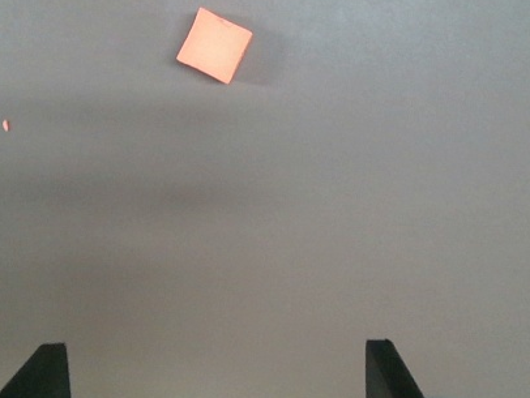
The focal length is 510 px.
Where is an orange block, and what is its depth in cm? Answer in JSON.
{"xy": [214, 46], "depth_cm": 54.0}
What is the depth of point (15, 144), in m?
0.624
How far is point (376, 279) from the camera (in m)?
0.650
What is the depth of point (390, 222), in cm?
63.1
